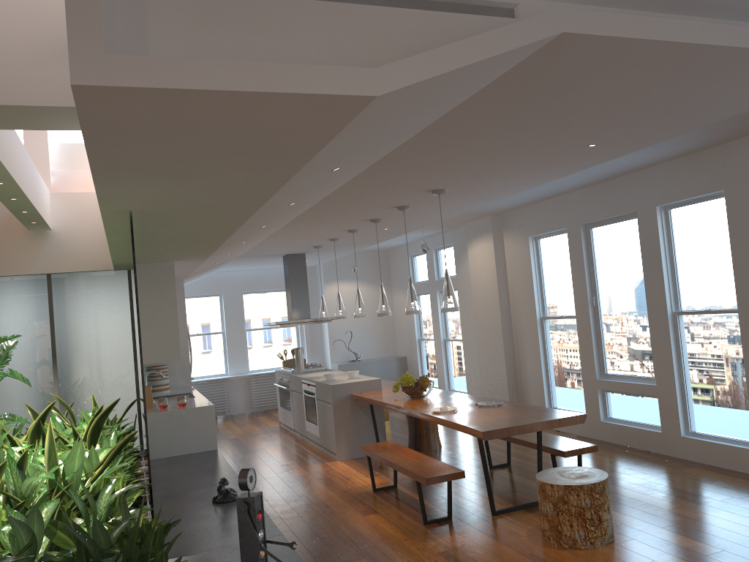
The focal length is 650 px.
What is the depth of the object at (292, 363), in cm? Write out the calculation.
Endpoints: (282, 363), (307, 362)
Actual size ≈ 37.9 cm
Size in the image = √((307 - 282)² + (363 - 362)²) = 25 px
Distance from the camera = focal length × actual size / size in the image = 650 × 37.9 / 25 = 985.4 cm
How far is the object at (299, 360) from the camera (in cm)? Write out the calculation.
Endpoints: (297, 347), (301, 373)
Actual size ≈ 36.5 cm
Size in the image = √((301 - 297)² + (373 - 347)²) = 26 px
Distance from the camera = focal length × actual size / size in the image = 650 × 36.5 / 26 = 912.5 cm
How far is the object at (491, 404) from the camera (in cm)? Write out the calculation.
Endpoints: (476, 403), (503, 403)
Actual size ≈ 23.6 cm
Size in the image = 503 - 476 = 27 px
Distance from the camera = focal length × actual size / size in the image = 650 × 23.6 / 27 = 568.1 cm
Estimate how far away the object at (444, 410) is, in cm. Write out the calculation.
Endpoints: (431, 411), (457, 409)
Actual size ≈ 21.7 cm
Size in the image = √((457 - 431)² + (411 - 409)²) = 26 px
Distance from the camera = focal length × actual size / size in the image = 650 × 21.7 / 26 = 542.5 cm
